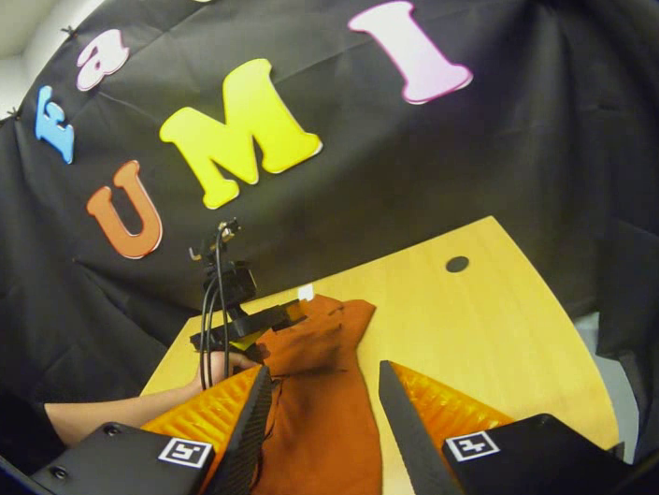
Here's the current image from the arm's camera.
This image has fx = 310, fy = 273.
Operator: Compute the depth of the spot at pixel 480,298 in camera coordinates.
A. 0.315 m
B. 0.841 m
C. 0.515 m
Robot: C
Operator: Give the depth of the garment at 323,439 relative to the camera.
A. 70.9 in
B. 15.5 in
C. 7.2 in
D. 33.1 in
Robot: B
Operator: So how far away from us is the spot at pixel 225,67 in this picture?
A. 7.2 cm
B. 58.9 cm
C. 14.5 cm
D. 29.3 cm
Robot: B
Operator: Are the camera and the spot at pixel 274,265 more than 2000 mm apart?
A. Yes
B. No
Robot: B
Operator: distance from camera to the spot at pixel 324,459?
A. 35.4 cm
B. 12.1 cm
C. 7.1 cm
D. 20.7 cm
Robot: A
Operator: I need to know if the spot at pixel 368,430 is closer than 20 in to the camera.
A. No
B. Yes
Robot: B
